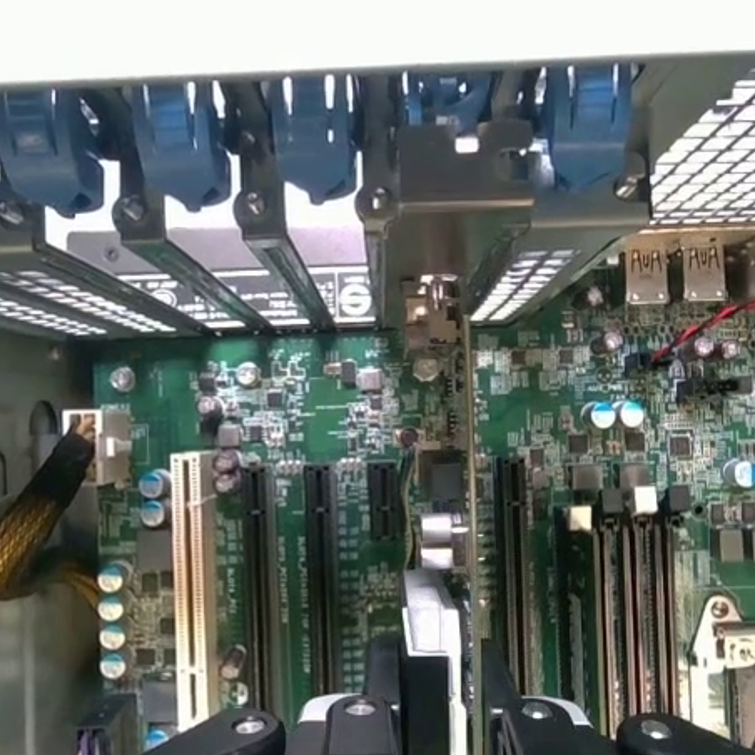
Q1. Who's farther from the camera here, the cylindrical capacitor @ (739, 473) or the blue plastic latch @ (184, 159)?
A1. cylindrical capacitor

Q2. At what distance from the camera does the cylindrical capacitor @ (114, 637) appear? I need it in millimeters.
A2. 208

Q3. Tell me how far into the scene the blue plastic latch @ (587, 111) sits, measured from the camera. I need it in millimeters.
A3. 93

